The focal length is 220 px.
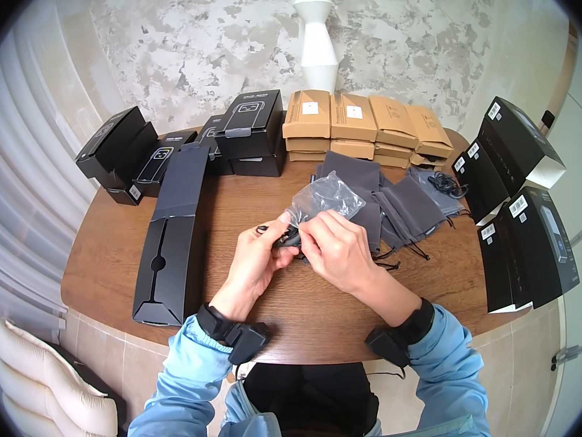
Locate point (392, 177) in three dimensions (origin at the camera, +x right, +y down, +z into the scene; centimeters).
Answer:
(21.8, -8.9, 44.2)

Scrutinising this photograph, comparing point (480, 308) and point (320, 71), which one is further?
point (320, 71)

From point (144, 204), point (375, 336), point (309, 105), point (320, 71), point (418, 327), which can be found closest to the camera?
point (418, 327)

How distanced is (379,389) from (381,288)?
901 mm

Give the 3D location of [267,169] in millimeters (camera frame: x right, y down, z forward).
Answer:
(-47, -98, 441)

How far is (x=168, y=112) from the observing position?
140.3cm

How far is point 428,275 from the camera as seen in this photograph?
321mm

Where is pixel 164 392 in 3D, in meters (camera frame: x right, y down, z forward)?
(-0.167, 0.225, 0.188)

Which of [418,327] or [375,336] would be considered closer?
[418,327]

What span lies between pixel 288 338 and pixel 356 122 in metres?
0.393

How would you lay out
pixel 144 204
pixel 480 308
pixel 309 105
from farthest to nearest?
pixel 144 204 → pixel 309 105 → pixel 480 308

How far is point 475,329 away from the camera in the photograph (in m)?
0.248

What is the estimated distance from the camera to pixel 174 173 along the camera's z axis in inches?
15.89

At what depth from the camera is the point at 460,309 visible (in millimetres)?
275

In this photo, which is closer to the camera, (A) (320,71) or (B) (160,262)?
(B) (160,262)

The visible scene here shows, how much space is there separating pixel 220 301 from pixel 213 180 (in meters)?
0.268

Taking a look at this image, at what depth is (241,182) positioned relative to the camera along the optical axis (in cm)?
46.5

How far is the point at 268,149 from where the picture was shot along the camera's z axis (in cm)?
39.8

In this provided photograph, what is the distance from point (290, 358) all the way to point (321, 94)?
50.4 cm

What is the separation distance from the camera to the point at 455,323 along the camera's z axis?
0.217 m

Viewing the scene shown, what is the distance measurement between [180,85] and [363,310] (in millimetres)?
1665

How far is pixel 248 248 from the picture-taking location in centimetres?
27.1

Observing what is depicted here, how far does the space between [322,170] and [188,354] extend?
38.3 centimetres
